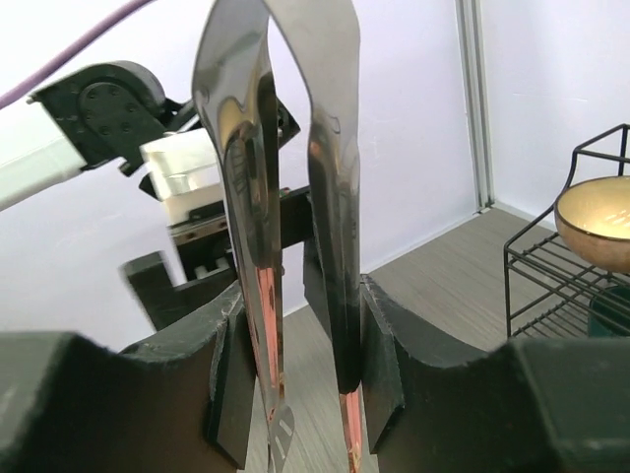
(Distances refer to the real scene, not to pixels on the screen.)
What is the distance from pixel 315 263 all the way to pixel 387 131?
54.0 cm

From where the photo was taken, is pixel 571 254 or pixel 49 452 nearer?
pixel 49 452

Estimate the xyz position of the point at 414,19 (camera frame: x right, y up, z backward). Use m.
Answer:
(0.173, 0.382, -0.674)

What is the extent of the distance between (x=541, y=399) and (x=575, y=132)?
74.3 centimetres

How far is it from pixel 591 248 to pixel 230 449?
414mm

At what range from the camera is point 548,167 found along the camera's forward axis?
0.703 meters

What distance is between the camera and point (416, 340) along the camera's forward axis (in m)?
0.082

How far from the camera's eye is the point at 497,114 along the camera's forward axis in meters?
0.764

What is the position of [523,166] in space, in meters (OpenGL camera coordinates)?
(0.409, 0.138, -0.758)

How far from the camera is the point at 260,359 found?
110mm

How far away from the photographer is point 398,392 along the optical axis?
70mm

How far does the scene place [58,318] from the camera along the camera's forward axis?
650 mm

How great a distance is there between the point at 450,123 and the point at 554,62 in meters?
0.212

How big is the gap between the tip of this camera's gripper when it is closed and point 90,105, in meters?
0.201

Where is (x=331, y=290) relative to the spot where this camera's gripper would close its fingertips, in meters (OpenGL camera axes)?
(0.006, 0.005, 0.054)

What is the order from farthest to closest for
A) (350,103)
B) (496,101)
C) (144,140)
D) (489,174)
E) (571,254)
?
(489,174), (496,101), (571,254), (144,140), (350,103)

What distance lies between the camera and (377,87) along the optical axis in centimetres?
69.9

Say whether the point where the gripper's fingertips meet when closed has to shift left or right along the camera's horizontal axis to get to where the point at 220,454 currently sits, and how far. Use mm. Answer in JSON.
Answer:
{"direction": "left", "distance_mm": 18}

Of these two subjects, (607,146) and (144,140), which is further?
(607,146)

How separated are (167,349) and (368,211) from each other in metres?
0.739

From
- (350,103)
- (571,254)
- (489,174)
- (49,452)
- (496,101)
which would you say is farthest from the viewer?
(489,174)

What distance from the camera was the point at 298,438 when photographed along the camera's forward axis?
51.2 centimetres

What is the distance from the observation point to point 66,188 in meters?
0.578

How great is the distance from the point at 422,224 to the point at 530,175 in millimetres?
232

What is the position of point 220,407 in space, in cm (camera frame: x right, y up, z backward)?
(-1.9, -3.4, -7.5)

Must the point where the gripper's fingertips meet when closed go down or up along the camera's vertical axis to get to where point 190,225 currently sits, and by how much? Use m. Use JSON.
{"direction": "up", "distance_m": 0.024}

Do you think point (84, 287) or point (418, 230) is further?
point (418, 230)
